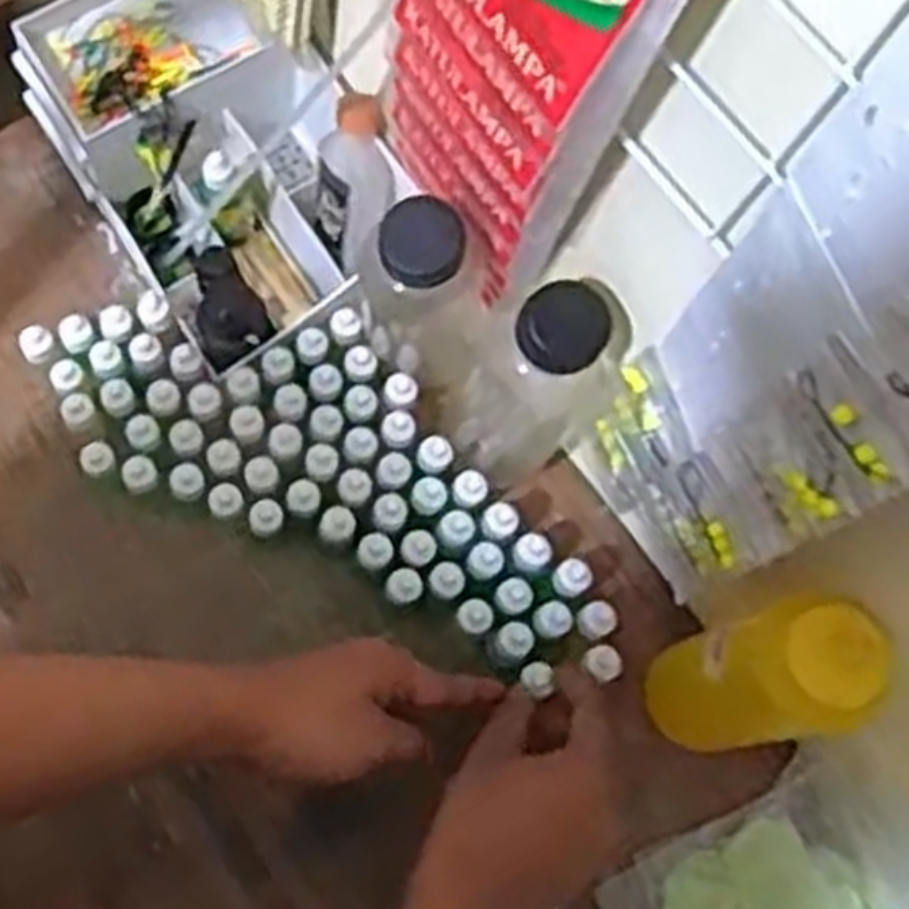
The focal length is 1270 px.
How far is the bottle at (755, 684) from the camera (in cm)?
60.3
